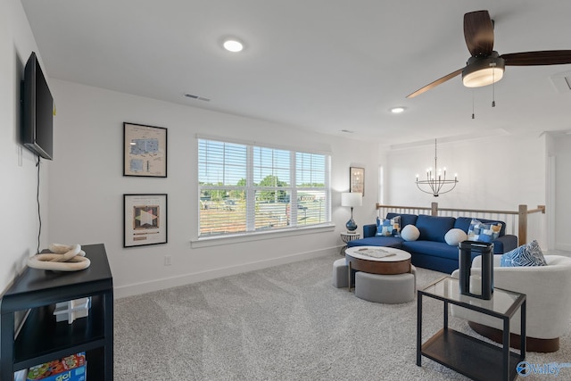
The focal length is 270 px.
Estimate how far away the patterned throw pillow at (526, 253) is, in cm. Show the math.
Opposite edges: (500, 262), (545, 259)
Physical span ≈ 37.6 cm
Span in the image = √((545 − 500)² + (262 − 259)²) = 45 px
Distance = focal length × physical span ÷ span in the image = 270 × 37.6 ÷ 45 = 225.6 cm
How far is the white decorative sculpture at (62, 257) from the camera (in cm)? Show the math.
Opposite edges: (28, 261), (90, 261)
Physical span ≈ 34.0 cm
Span in the image = 90 − 28 = 62 px
Distance = focal length × physical span ÷ span in the image = 270 × 34.0 ÷ 62 = 148.1 cm
